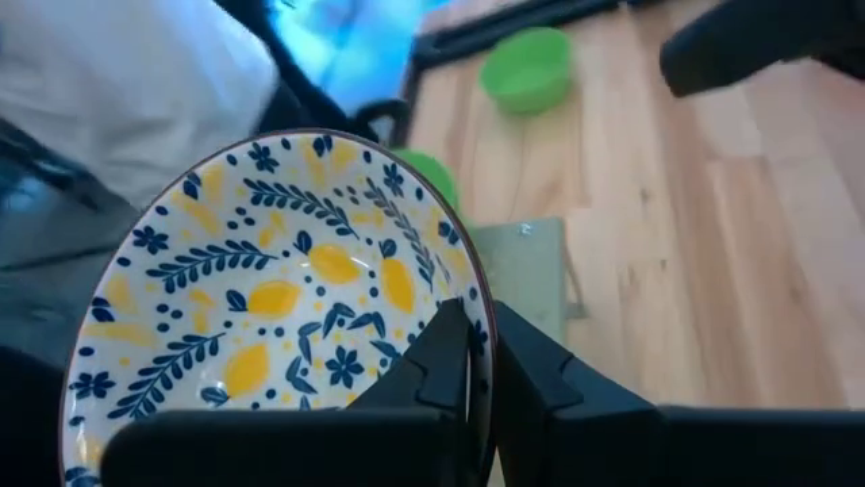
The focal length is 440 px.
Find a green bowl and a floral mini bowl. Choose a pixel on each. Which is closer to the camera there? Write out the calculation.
Green bowl: pixel (527, 66), depth: about 58.4 cm
Floral mini bowl: pixel (292, 259), depth: about 15.1 cm
Depths: 15.1 < 58.4
Closer to the camera: floral mini bowl
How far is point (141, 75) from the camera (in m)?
0.628
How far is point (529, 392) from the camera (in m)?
0.066
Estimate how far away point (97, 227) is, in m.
2.628
